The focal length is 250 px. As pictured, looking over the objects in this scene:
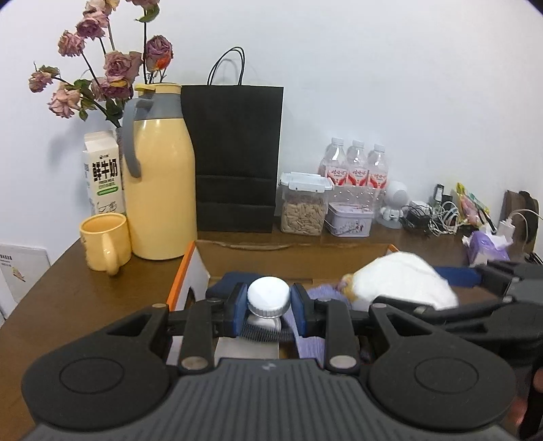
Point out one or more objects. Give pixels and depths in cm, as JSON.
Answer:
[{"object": "open red-and-orange cardboard box", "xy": [179, 276], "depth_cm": 27.6}, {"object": "black paper bag", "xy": [237, 159], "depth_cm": 52.7}, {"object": "yellow mug", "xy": [105, 242], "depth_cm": 34.3}, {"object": "yellow thermos jug", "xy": [160, 190], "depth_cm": 39.2}, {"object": "small tin", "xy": [349, 222], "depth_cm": 58.4}, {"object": "milk carton", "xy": [103, 176], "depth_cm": 44.0}]

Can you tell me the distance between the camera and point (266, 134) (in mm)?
506

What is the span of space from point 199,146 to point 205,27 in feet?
1.096

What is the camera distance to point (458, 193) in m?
0.703

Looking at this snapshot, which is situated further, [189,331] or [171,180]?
[171,180]

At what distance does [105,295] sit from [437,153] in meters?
0.944

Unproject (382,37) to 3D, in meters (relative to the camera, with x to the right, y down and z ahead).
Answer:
(0.323, -0.541, 0.519)

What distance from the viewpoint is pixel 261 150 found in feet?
1.707

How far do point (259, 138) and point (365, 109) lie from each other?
0.331 metres

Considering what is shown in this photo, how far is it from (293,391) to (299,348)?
201 millimetres

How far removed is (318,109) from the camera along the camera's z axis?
23.68 inches

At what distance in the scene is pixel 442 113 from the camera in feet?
2.030

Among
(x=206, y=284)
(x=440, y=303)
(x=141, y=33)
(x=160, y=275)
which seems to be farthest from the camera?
(x=141, y=33)

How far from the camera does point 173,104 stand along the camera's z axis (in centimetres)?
37.7

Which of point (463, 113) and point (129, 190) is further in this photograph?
point (463, 113)

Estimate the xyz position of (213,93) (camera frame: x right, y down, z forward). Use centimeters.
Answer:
(-11.9, -28.2, 47.3)

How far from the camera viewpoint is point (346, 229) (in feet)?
1.933

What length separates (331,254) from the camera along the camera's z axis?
0.397 m
